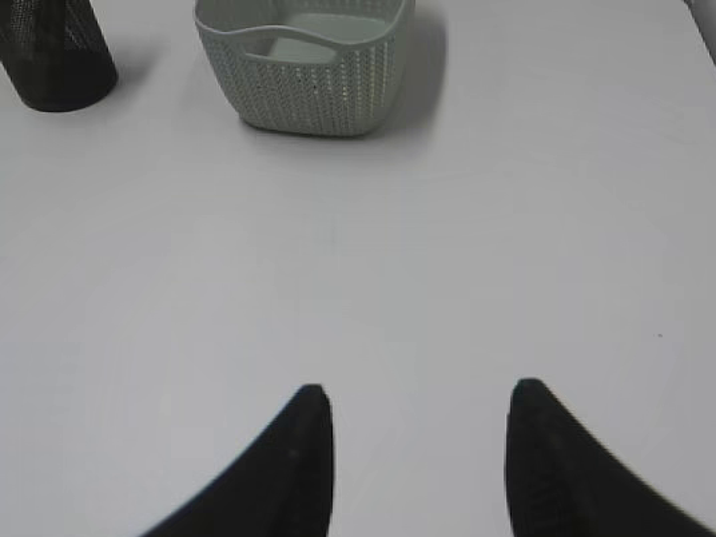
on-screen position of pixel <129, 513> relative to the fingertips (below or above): below
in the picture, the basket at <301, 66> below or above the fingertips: above
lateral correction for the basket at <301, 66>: left
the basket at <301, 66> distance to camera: 17.7 inches
